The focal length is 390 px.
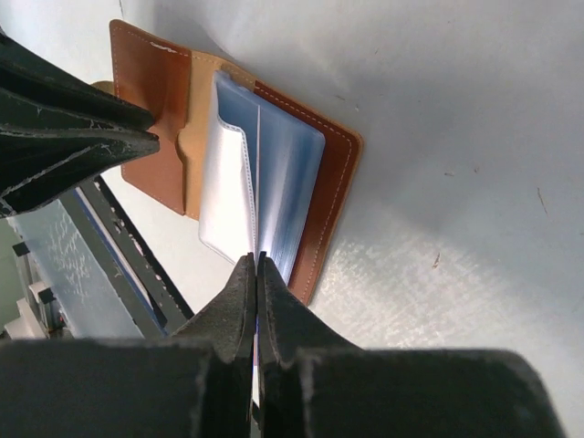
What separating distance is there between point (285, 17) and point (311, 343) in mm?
130

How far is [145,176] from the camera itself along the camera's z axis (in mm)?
251

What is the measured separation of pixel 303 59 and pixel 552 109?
0.086m

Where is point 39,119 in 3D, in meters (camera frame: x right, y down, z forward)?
(-0.100, -0.040, 0.148)

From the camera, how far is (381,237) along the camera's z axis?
0.161m

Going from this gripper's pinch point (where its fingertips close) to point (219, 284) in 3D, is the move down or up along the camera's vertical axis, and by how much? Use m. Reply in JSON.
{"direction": "down", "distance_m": 0.028}

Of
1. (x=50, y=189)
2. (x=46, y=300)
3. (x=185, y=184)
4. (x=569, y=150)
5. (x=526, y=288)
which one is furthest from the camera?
(x=46, y=300)

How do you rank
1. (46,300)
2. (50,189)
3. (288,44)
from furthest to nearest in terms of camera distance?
(46,300) → (50,189) → (288,44)

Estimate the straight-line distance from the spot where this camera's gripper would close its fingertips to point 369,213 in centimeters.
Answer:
5.0

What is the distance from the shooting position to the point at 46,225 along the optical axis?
563 mm

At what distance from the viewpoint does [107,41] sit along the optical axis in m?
0.256

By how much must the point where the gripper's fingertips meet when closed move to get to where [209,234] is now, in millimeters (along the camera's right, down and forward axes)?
(-32, -8, 66)

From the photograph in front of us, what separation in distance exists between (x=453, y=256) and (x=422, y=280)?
18 millimetres

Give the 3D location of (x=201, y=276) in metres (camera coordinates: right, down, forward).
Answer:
(-0.067, 0.042, 0.283)

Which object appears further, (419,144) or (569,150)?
(419,144)

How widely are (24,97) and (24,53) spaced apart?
0.023 m

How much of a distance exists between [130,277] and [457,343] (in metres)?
0.323

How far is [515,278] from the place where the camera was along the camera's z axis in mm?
131

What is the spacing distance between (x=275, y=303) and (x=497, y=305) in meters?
0.085

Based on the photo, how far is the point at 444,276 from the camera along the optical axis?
0.485 feet

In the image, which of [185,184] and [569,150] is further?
[185,184]

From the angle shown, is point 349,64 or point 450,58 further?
point 349,64

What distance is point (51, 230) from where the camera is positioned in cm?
55.6

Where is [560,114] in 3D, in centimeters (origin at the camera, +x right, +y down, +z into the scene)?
(7.0, -2.7, 10.8)

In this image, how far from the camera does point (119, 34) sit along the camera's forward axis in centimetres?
20.8

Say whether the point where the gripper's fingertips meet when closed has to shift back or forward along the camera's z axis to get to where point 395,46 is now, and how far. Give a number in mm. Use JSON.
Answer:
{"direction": "back", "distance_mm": 19}

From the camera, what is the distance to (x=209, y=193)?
20.1 cm
